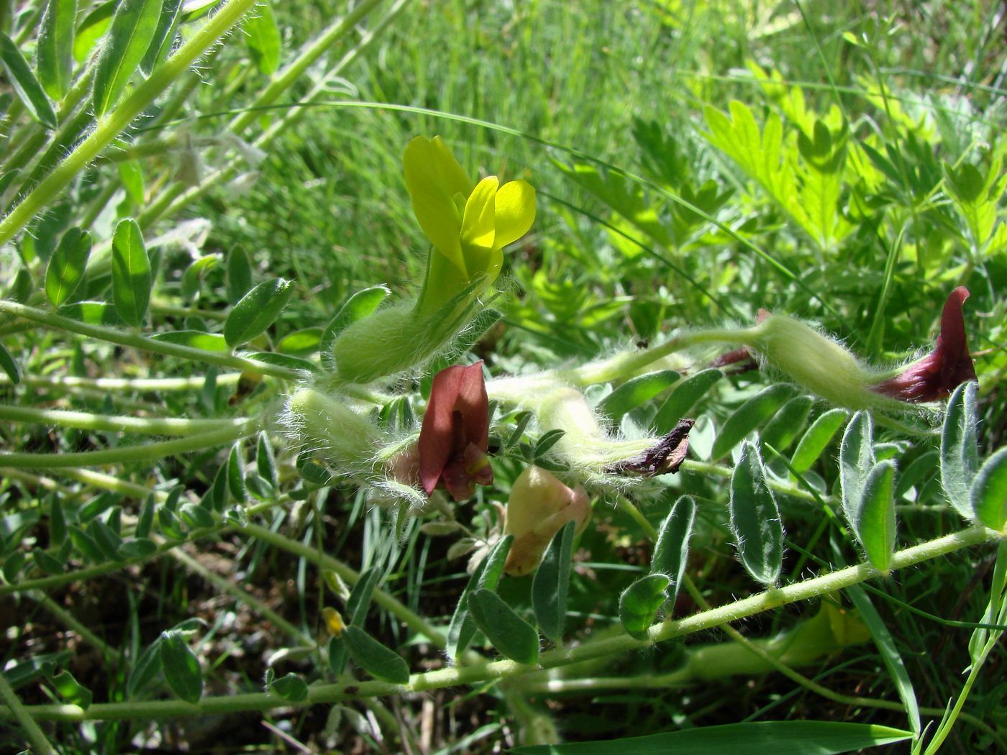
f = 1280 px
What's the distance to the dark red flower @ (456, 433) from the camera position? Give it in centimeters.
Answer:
Depth: 14.3 centimeters.
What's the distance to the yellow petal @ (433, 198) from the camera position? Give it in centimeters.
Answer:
Depth: 14.2 centimeters.
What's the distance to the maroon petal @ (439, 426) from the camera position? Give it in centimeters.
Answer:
Depth: 14.1 centimeters.
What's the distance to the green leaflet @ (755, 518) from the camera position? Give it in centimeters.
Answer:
Depth: 14.6 centimeters.
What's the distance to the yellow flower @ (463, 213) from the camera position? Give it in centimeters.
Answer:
Depth: 14.3 centimeters.
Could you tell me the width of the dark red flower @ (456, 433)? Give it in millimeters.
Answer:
Looks like 8 millimeters.
